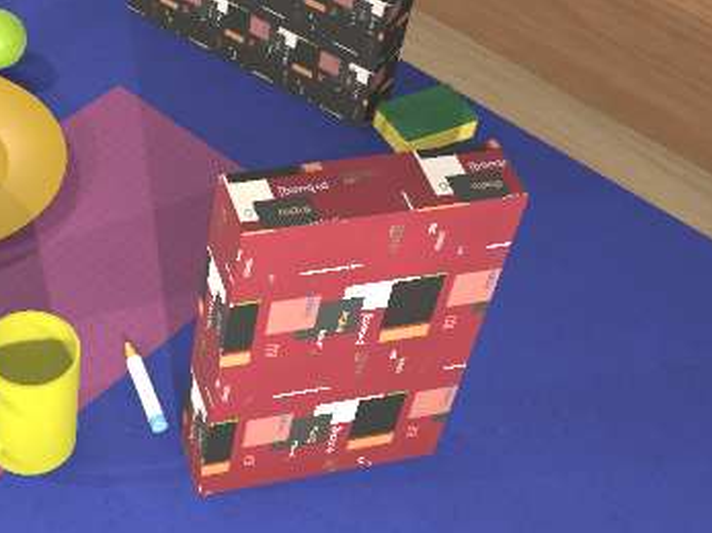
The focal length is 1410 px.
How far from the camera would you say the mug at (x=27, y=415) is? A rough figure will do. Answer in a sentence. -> The estimated depth of the mug at (x=27, y=415) from the camera is 1.04 m.
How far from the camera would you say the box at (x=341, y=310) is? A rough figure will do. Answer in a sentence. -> The estimated depth of the box at (x=341, y=310) from the camera is 0.99 m.
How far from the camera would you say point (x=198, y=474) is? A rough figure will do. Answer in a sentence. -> The estimated depth of point (x=198, y=474) from the camera is 1.11 m.
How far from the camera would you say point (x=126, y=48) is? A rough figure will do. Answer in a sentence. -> The estimated depth of point (x=126, y=48) from the camera is 1.47 m.
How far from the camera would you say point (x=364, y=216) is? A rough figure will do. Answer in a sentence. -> The estimated depth of point (x=364, y=216) from the camera is 0.93 m.
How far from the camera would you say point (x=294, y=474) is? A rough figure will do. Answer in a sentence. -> The estimated depth of point (x=294, y=474) from the camera is 1.14 m.
